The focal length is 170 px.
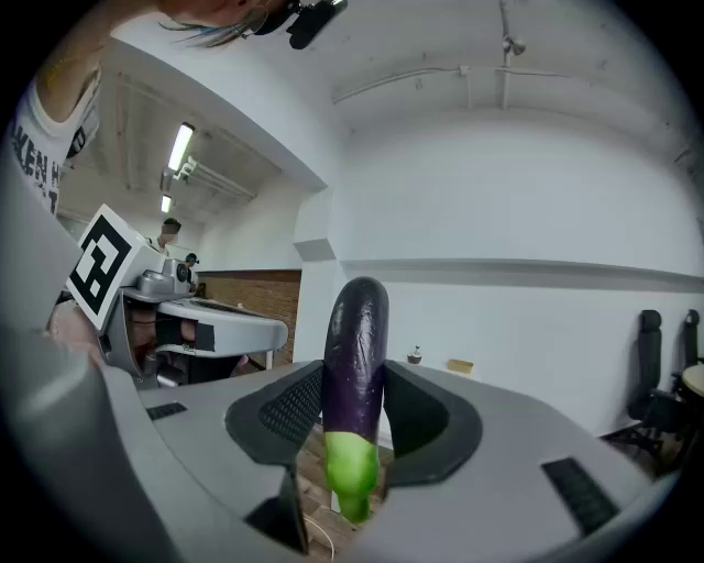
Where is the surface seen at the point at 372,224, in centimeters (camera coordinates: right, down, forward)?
(15.5, -46.9, 137.2)

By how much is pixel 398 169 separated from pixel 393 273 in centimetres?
95.9

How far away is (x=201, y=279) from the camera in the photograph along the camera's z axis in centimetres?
435.6

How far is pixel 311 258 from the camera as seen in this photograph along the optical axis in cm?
160.6

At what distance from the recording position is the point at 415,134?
1.31 m

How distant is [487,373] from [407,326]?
27.78 inches

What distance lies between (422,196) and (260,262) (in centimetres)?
224.6

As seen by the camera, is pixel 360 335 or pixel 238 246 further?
pixel 238 246

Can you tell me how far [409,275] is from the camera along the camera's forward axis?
131.1 centimetres

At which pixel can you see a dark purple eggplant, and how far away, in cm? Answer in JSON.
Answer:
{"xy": [355, 353], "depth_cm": 9.9}

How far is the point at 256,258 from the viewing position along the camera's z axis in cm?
232.6

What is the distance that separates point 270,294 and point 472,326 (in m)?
2.40

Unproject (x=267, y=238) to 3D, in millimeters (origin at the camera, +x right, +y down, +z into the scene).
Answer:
(-1285, -620, 2267)

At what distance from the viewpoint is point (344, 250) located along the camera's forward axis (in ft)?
4.82

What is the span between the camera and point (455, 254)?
40.19 inches

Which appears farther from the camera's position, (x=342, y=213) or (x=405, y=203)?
(x=342, y=213)

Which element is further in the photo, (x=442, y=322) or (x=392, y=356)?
(x=392, y=356)

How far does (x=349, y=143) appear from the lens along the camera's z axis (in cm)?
172.7
